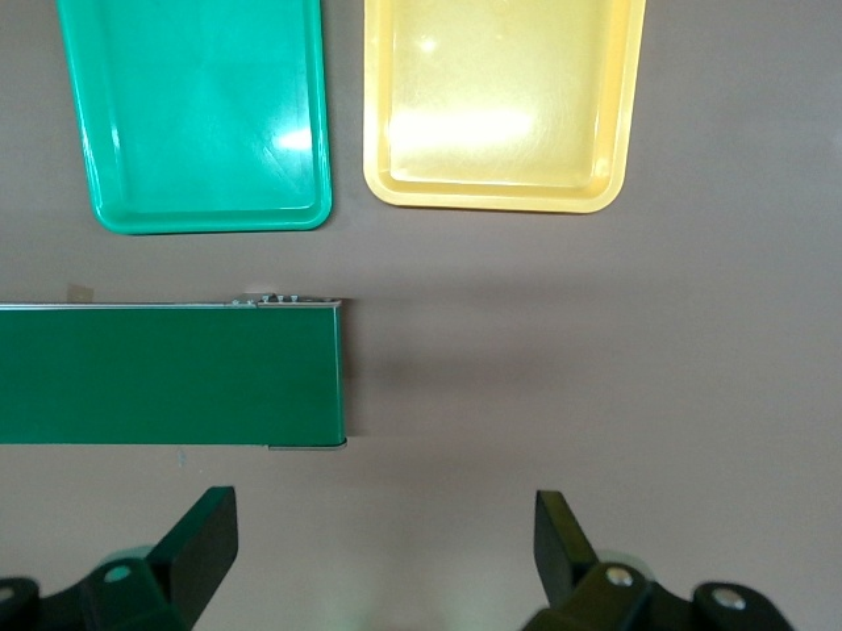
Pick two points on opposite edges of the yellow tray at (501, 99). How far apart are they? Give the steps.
Physical size ≈ 26.6 cm
Opposite edges: (365, 106), (632, 106)
Size in pixels = 632 - 365 = 267 px
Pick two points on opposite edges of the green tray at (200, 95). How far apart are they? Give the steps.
Physical size ≈ 24.9 cm
Opposite edges: (78, 117), (324, 111)
Size in pixels = sqrt((324 - 78)^2 + (117 - 111)^2) = 246 px
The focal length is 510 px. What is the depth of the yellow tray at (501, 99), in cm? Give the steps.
Depth = focal length * physical size / size in pixels = 510 * 26.6 / 267 = 50.8 cm
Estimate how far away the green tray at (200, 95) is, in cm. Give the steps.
Depth = focal length * physical size / size in pixels = 510 * 24.9 / 246 = 51.6 cm
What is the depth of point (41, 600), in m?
0.105
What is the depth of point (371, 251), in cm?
56.0
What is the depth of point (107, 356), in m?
0.516
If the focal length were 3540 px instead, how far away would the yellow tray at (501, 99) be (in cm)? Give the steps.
Depth = focal length * physical size / size in pixels = 3540 * 26.6 / 267 = 352.7 cm
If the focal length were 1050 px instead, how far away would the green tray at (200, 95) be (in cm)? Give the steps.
Depth = focal length * physical size / size in pixels = 1050 * 24.9 / 246 = 106.3 cm
